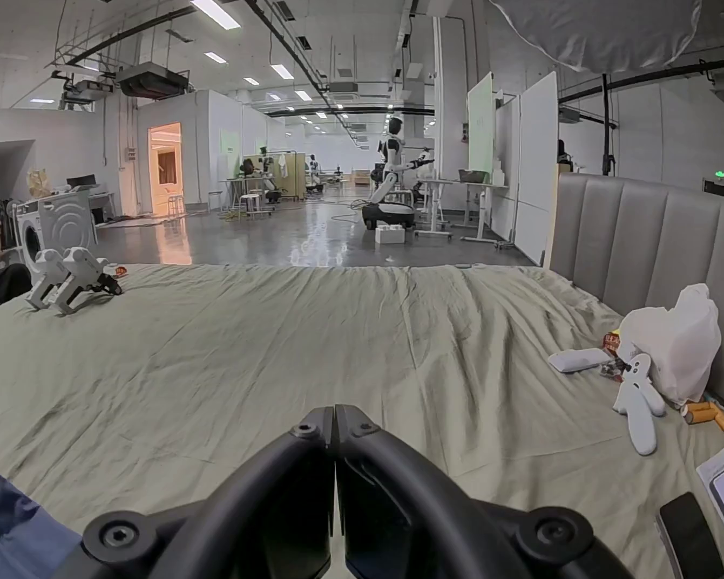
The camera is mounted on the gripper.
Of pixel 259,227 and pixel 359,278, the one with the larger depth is pixel 259,227.
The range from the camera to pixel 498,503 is 26 centimetres.
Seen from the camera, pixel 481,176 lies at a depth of 336 centimetres.
